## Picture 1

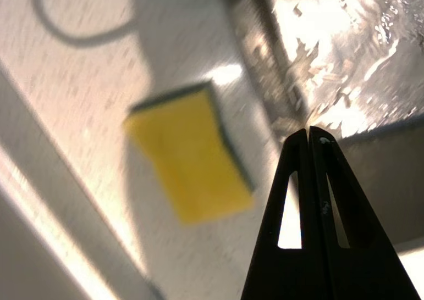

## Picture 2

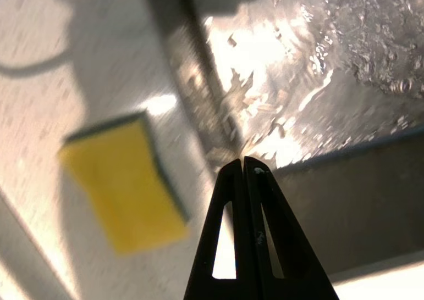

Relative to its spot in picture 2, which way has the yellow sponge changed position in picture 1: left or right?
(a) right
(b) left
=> (a)
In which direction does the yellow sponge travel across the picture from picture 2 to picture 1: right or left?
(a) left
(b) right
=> (b)
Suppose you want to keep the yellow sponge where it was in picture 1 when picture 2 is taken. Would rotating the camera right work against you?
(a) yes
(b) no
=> (a)
